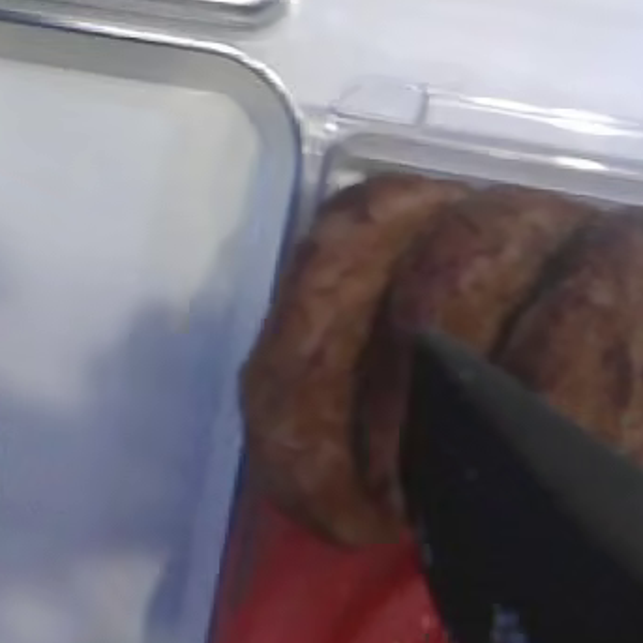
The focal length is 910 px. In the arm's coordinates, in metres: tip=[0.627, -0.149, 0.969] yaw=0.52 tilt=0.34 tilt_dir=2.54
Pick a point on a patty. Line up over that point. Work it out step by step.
Patty: pixel (299, 373)
Going straight down, the gripper lands at: (258, 278)
Offset right in the picture ~ 0.012 m
Offset up in the picture ~ -0.011 m
Picture right, in the arm's axes = (cos(yaw), sin(yaw)) = (cos(0.52), sin(0.52)) = (0.868, 0.497)
Picture up, in the arm's axes = (-sin(yaw), cos(yaw)) = (-0.497, 0.868)
Move = offset right * picture right + offset up * picture up = 0.012 * (0.868, 0.497) + (-0.011) * (-0.497, 0.868) = (0.016, -0.004) m
Target = tip + move = (0.627, -0.149) + (0.016, -0.004) = (0.643, -0.153) m
Length of the move = sqrt(0.016**2 + (-0.004)**2) = 0.016 m
Lined up before moving (within 0.02 m)? 0.016 < 0.02, so yes
